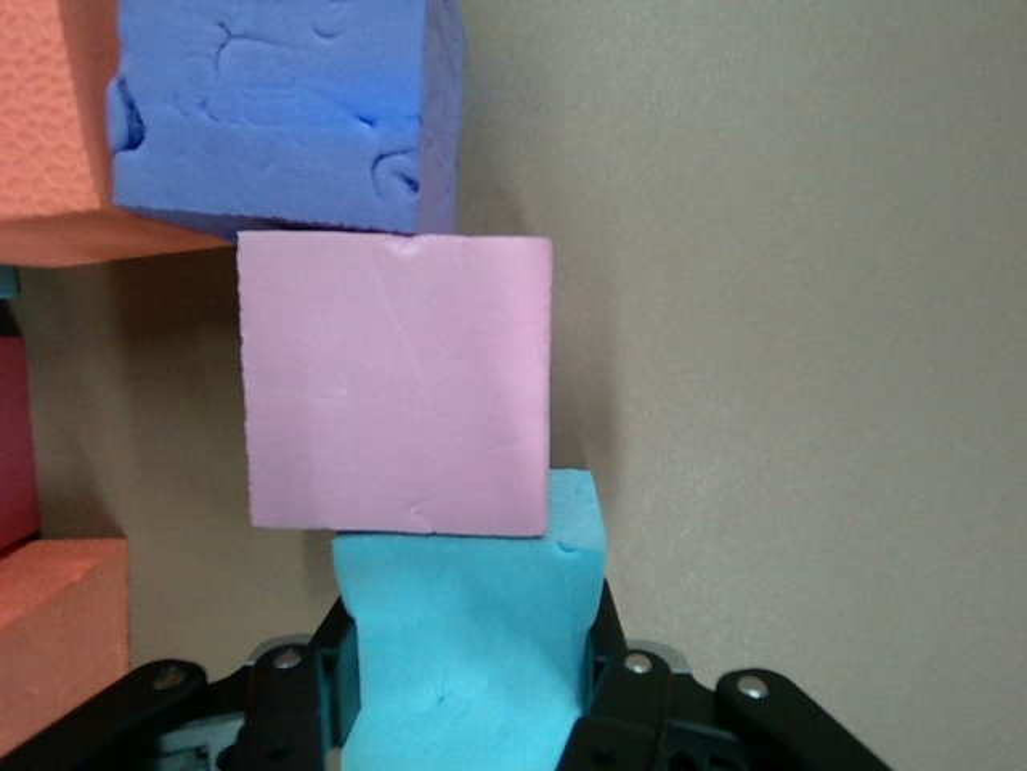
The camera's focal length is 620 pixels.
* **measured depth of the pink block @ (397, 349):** 11.6 cm
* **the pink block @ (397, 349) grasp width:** 5.7 cm
